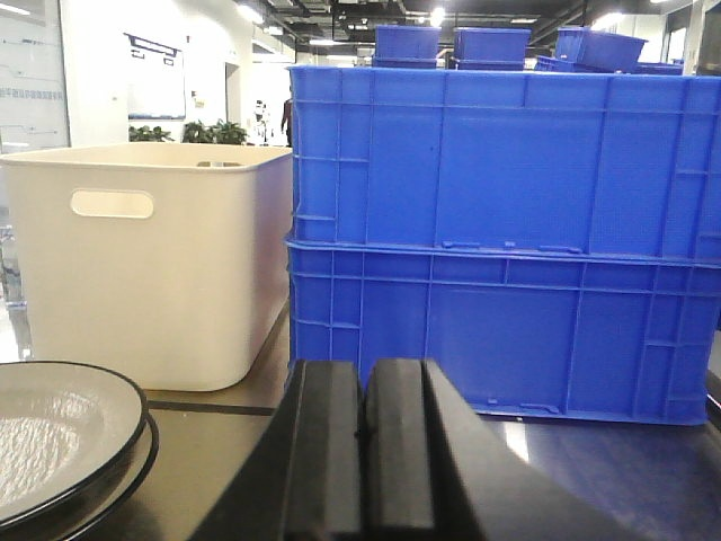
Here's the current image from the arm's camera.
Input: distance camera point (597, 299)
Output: The depth is 513 millimeters.
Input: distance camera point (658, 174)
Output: The depth is 483 millimeters.
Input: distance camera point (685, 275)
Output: The depth is 499 millimeters.
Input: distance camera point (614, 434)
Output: The depth is 522 millimeters.
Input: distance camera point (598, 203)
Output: The depth is 494 millimeters.
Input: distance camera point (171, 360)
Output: The depth is 558 millimeters.
